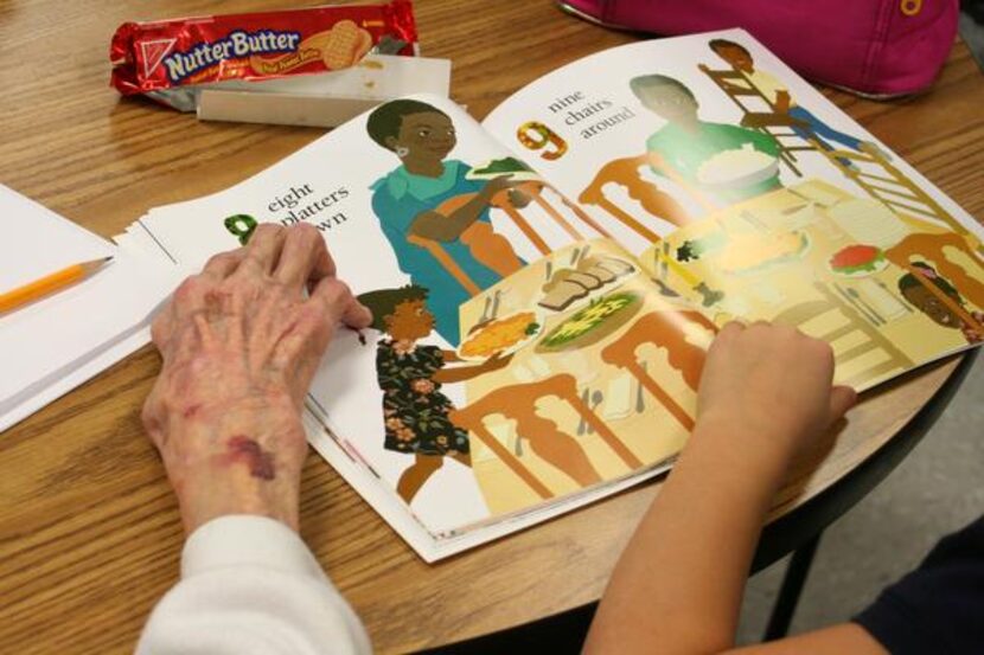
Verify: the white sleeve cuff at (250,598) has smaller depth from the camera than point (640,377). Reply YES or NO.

YES

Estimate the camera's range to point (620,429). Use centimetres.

around 112.7cm

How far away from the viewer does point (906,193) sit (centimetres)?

around 131.7cm

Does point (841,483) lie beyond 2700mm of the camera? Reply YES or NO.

NO

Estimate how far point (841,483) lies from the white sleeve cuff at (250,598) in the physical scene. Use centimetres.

around 36.6cm

